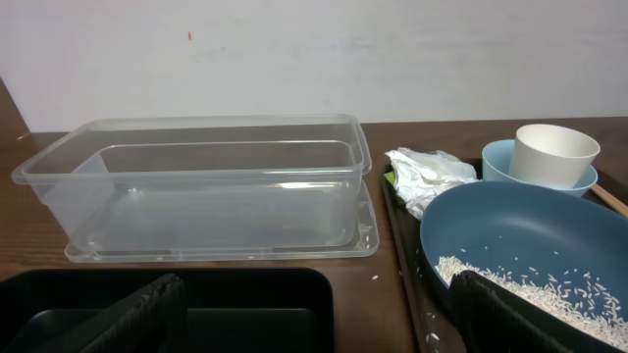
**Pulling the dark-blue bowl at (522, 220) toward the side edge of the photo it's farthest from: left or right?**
left

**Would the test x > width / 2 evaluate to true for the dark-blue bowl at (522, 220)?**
yes

